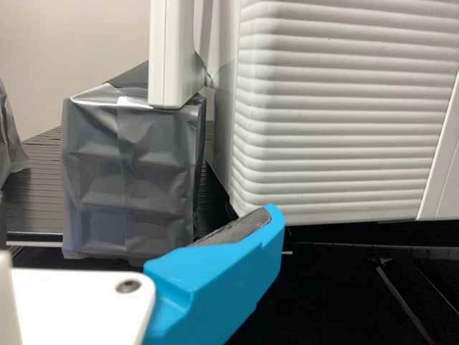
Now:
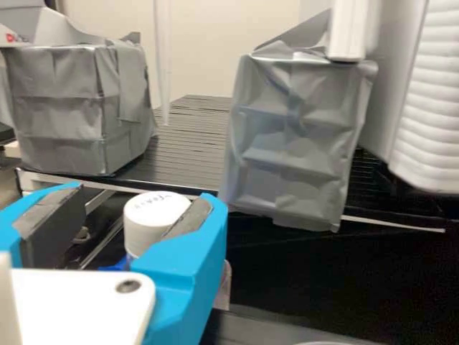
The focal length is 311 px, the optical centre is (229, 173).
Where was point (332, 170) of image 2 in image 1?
[175, 210]
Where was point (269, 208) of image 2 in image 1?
[120, 252]
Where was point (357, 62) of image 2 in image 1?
[178, 109]
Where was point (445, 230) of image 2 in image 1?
[292, 252]
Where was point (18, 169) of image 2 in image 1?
out of view
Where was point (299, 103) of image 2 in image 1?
[130, 147]
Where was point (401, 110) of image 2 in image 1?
[232, 149]
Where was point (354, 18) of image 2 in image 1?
[166, 68]
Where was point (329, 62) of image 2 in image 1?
[152, 107]
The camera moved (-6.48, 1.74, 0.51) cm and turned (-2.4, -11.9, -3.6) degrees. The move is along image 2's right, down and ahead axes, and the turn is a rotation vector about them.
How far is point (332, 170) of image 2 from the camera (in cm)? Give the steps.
Match in image 1: (175, 210)
Lens distortion: small
Without the rotation = (175, 210) rotated by (2.4, 11.9, 3.6) degrees = (238, 195)
Shift in x = 238 - 332 = -94 px
Pixels from centre = 238 - 229 = 9 px
Depth = (focal length * move right - pixels from centre * move ahead) / shift = (311 * (-6.48) - 9 * 0.51) / (-94) = (-2015.28 - 4.59) / (-94) = -2019.87 / (-94) = 21.5 cm
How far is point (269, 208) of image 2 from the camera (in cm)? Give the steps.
Match in image 1: (120, 252)
Lens distortion: small
Without the rotation = (120, 252) rotated by (2.4, 11.9, 3.6) degrees = (185, 230)
Shift in x = 185 - 269 = -84 px
Pixels from centre = 185 - 229 = -44 px
Depth = (focal length * move right - pixels from centre * move ahead) / shift = (311 * (-6.48) - (-44) * 0.51) / (-84) = (-2015.28 - (-22.44)) / (-84) = -1992.84 / (-84) = 23.7 cm
